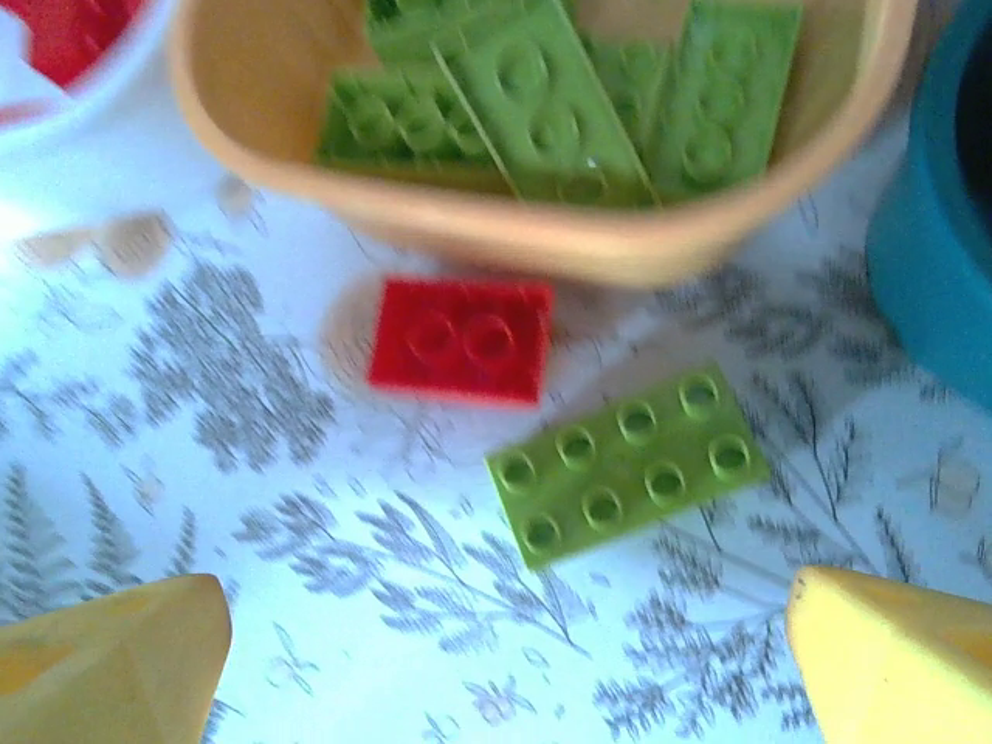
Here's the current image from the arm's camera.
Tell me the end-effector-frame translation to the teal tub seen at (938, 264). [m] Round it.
right 0.08 metres, up 0.04 metres, forward 0.04 metres
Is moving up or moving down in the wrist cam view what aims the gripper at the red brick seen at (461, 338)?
up
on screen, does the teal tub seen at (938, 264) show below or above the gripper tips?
above
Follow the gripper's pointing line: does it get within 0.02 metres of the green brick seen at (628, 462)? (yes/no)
no
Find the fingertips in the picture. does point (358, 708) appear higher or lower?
lower
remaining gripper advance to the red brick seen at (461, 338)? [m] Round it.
0.08 metres
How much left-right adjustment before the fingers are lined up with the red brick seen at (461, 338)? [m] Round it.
left 0.01 metres
